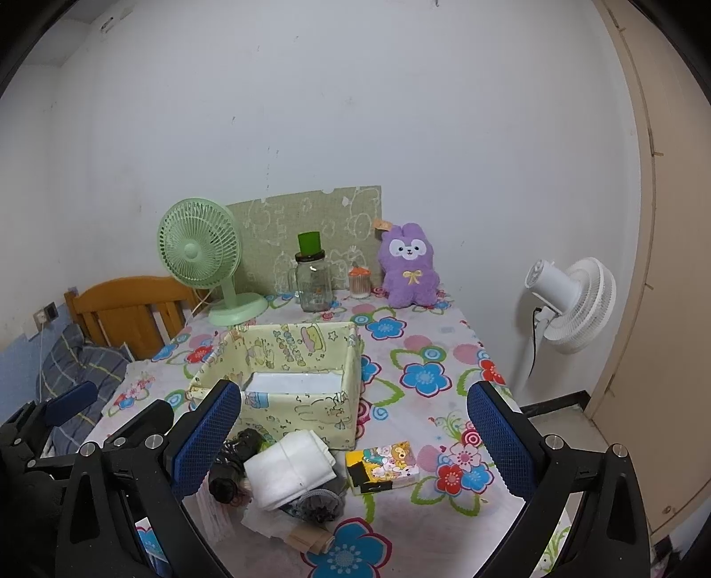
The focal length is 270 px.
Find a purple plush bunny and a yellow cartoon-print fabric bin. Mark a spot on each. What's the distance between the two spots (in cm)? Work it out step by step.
Purple plush bunny: pixel (408, 266), depth ≈ 62.6 cm
Yellow cartoon-print fabric bin: pixel (352, 379), depth ≈ 29.6 cm
Difference across the image ≈ 21.3 cm
Depth difference = 62.6 - 29.6 = 33.0 cm
Total distance = √(difference across the image² + depth difference²) = √(21.3² + 33.0²) = 39.3 cm
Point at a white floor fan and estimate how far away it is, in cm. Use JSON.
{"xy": [573, 301], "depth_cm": 56.0}
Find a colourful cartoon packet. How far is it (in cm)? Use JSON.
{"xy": [382, 467], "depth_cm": 25.2}
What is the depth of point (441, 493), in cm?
23.0
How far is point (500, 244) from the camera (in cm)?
71.3
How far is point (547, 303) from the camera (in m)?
0.613
